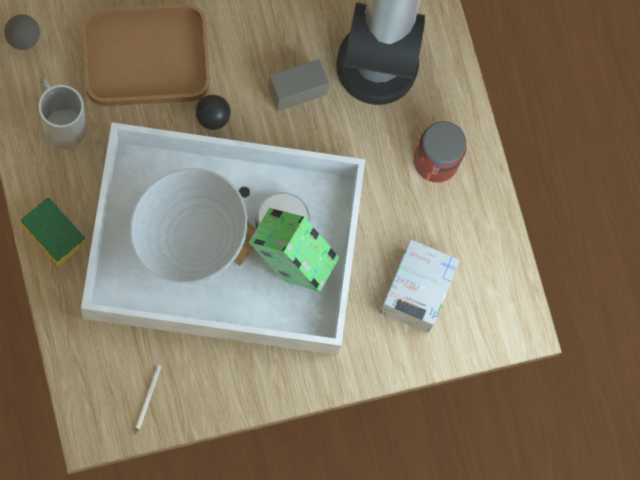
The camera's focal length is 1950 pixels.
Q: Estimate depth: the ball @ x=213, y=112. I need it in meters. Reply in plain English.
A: It's about 3.08 meters away.
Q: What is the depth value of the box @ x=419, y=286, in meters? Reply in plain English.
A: The depth is 3.02 meters.
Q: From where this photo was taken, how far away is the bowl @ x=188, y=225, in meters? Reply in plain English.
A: Approximately 3.04 meters.
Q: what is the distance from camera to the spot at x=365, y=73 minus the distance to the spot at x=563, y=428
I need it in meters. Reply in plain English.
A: -0.77 meters, approximately.
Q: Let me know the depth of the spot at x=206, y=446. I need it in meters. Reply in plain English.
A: It's about 3.83 meters away.
